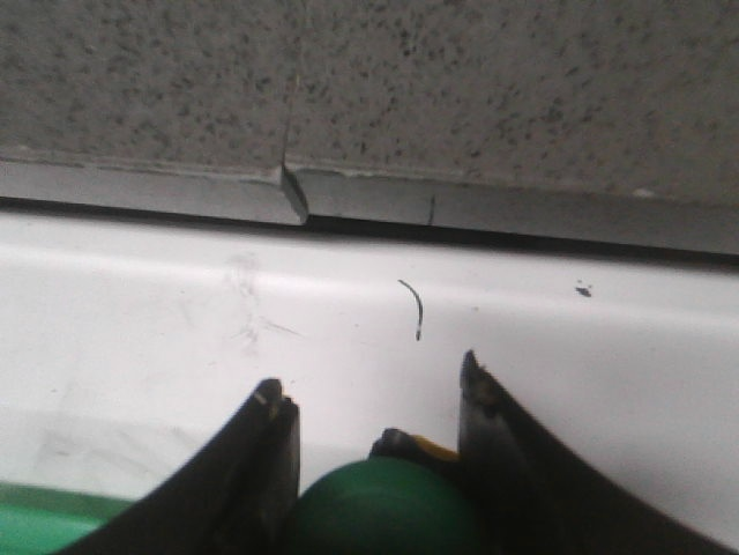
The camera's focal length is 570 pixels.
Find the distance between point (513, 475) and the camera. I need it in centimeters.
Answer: Its depth is about 8.0 cm.
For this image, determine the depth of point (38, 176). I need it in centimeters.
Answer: That's 17.8 cm.
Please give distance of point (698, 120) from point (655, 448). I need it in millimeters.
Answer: 133 mm
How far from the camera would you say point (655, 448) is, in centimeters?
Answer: The camera is 22.5 cm from point (655, 448).
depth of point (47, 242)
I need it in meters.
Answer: Somewhere near 0.260 m.
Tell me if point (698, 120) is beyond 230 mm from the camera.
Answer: Nope
